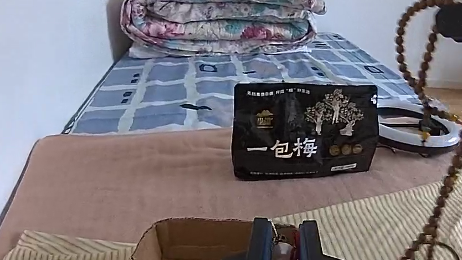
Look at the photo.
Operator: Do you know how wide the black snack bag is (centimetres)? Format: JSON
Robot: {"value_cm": 14.8}
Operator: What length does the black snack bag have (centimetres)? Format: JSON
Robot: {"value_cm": 23.8}
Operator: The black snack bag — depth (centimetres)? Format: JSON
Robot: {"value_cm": 53.0}
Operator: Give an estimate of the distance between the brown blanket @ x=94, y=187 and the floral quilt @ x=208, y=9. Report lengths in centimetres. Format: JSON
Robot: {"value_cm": 84.3}
